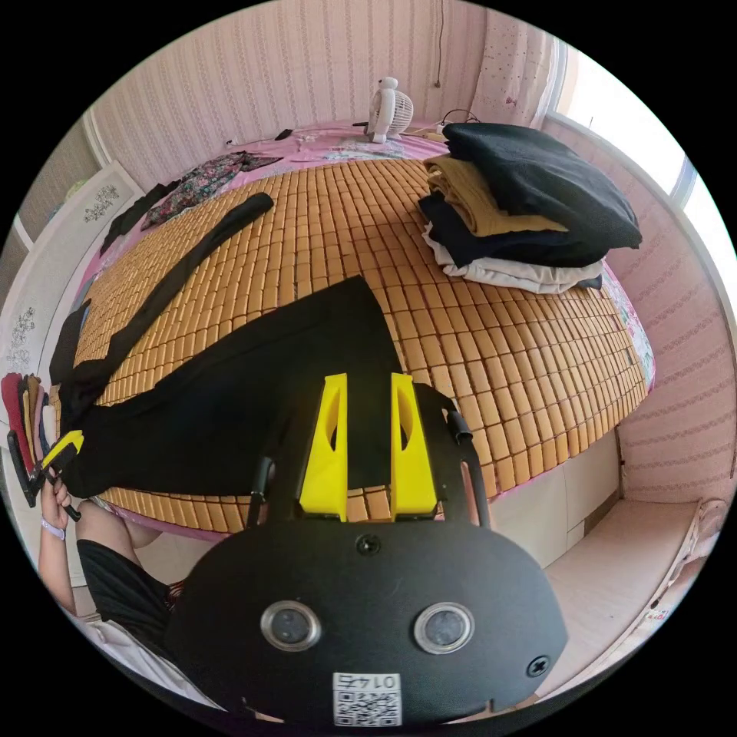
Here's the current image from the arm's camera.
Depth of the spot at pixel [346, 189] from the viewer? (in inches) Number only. 14.0
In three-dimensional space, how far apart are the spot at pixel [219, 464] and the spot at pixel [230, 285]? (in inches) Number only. 9.9
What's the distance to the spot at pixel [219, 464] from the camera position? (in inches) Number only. 7.5
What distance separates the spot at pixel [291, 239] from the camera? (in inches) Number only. 11.8
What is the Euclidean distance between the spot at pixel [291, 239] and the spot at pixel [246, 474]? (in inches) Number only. 13.6
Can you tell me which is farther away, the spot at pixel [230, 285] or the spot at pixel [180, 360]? spot at pixel [230, 285]
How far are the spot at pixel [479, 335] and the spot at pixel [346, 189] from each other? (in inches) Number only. 16.2
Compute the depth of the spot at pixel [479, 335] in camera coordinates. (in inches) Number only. 9.3
